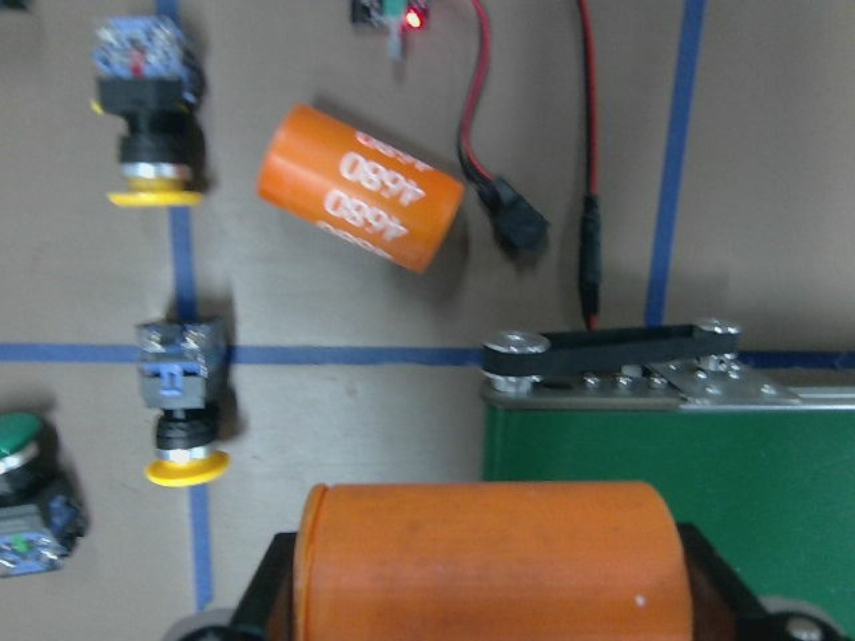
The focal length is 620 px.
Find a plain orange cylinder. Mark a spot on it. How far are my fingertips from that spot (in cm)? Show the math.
Where the fingertips would meet: pixel (479, 545), depth ≈ 16.0 cm
Plain orange cylinder: pixel (497, 561), depth ≈ 12.9 cm
Ahead = object depth − fingertip depth = 12.9 − 16.0 = -3.1 cm
Right of the fingertips ≈ 0.1 cm
Down from the fingertips ≈ -0.8 cm
Straight-line distance = √(ahead² + right² + down²) = √((-3.1)² + 0.1² + (-0.8)²) = 3.2 cm
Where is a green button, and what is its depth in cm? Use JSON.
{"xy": [19, 428], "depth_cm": 30.0}
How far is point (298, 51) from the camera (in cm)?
26.6
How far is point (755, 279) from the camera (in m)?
0.309
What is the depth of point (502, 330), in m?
0.308
